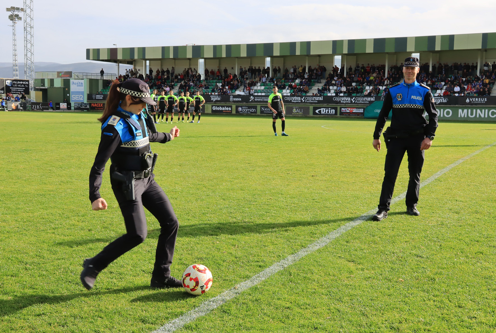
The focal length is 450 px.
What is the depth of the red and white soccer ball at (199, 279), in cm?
369.1
